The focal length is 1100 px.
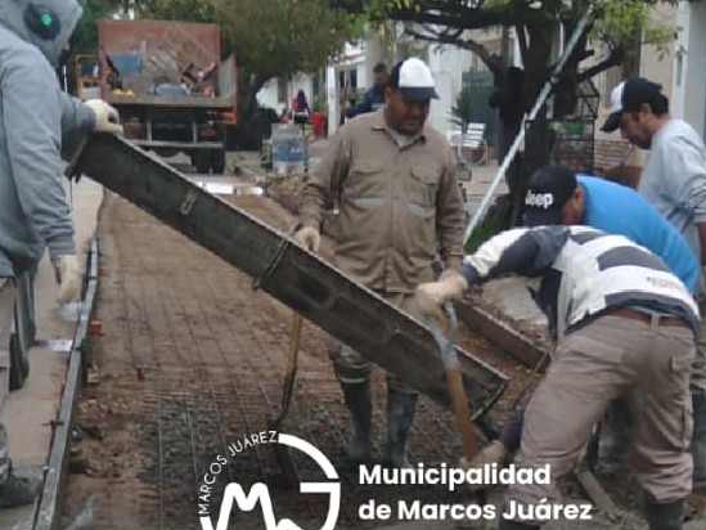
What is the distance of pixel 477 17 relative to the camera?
10.1 m

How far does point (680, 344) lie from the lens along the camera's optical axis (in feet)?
11.4

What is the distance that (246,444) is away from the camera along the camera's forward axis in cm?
547

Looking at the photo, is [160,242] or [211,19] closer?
[160,242]

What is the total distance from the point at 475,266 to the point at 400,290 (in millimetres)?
1341

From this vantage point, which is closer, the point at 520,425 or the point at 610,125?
the point at 520,425

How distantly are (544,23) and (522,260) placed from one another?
264 inches

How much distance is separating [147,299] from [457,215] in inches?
183

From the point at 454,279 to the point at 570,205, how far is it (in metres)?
0.52

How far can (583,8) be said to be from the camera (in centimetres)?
906

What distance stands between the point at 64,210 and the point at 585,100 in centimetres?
849

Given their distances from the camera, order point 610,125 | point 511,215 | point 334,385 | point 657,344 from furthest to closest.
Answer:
point 511,215
point 334,385
point 610,125
point 657,344

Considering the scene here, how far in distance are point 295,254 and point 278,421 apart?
107cm

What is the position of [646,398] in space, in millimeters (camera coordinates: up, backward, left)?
(-424, -3519, -934)

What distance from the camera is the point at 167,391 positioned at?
6.42m

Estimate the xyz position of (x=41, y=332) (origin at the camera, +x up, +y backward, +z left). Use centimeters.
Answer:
(-45, -739, 209)

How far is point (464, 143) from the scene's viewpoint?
2352 centimetres

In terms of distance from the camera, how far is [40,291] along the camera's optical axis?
8.77 metres

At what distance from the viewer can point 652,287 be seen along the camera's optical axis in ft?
11.4

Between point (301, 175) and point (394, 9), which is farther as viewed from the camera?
point (301, 175)

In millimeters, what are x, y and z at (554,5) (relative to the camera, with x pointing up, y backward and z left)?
(2143, -9109, -1670)

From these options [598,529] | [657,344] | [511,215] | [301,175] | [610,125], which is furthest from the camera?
[301,175]

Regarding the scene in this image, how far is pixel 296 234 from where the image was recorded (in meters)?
4.90
